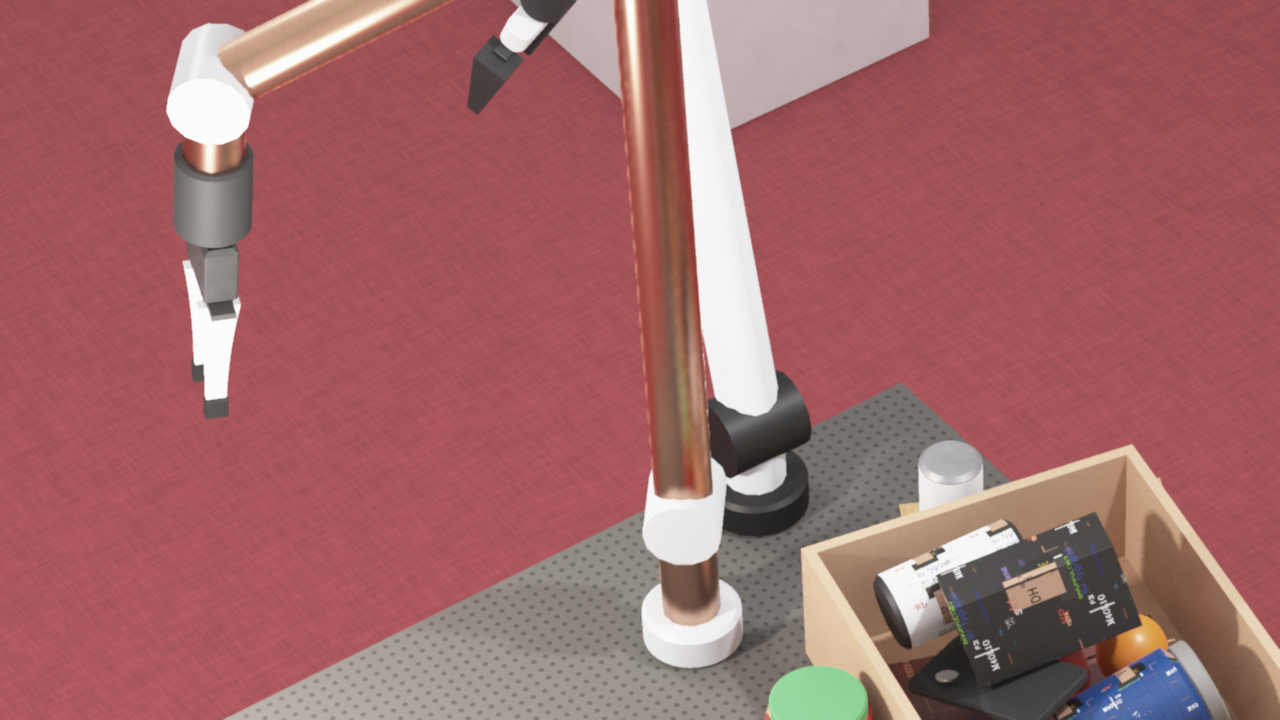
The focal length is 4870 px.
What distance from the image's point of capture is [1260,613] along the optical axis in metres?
5.290

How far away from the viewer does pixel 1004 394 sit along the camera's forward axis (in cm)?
557.8

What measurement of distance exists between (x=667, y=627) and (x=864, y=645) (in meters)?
0.218

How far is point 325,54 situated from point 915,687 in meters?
0.726

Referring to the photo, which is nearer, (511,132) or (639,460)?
(639,460)

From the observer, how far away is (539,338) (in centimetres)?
569.5

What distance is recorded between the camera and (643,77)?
3.672 metres

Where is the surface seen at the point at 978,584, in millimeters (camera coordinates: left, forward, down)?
(-270, 3884, 179)

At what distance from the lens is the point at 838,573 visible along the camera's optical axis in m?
4.012

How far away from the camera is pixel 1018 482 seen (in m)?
4.036

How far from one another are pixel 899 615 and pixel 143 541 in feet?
5.671

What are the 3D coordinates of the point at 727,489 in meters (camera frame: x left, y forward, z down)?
(-0.075, 4.177, 0.111)

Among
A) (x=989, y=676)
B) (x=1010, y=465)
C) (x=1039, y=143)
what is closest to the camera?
(x=989, y=676)

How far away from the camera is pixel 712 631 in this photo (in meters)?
4.048

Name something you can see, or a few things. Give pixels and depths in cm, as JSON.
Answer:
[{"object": "box", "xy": [1039, 600], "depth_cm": 387.1}]

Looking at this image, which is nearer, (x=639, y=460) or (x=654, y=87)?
(x=654, y=87)

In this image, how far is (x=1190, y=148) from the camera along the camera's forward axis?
19.332 ft

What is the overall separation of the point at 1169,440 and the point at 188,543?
1112 millimetres
